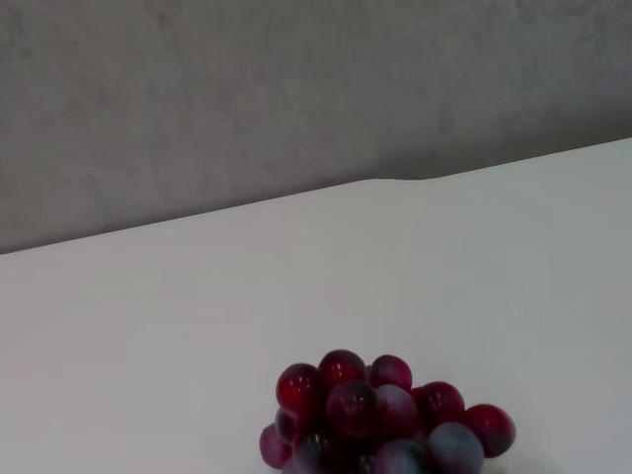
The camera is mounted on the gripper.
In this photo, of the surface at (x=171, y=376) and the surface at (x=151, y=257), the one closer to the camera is the surface at (x=171, y=376).
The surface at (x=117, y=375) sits 344 mm from the camera.
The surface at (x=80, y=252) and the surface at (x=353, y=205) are 220 mm apart.
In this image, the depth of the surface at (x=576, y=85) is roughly 506 mm.
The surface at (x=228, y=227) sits 473 mm from the camera.
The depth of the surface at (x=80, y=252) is 483 mm.
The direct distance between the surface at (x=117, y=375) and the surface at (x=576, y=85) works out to 422 mm.
